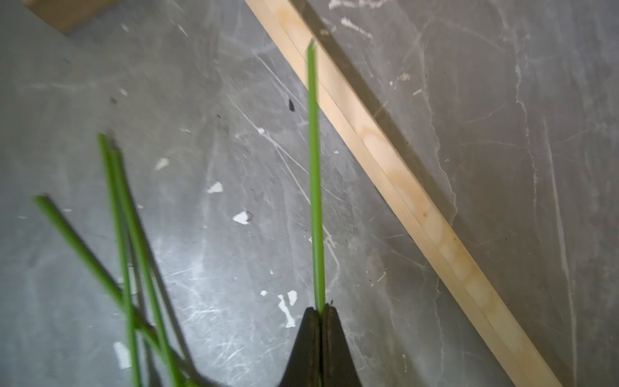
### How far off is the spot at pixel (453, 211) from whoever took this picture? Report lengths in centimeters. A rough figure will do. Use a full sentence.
From where the picture was taken, the spot at pixel (453, 211) is about 18cm away.

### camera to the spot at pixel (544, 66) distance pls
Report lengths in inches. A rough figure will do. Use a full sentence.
Seen from the camera, the spot at pixel (544, 66) lies at a depth of 8in.

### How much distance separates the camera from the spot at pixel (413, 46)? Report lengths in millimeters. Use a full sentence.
From the lens, the spot at pixel (413, 46) is about 189mm away.

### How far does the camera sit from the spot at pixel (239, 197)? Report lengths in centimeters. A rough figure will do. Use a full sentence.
The range from the camera to the spot at pixel (239, 197) is 17cm.

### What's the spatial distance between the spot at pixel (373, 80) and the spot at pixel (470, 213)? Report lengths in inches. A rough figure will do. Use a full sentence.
The spot at pixel (470, 213) lies at a distance from the spot at pixel (373, 80) of about 5in.

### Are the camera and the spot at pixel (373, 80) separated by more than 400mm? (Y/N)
N

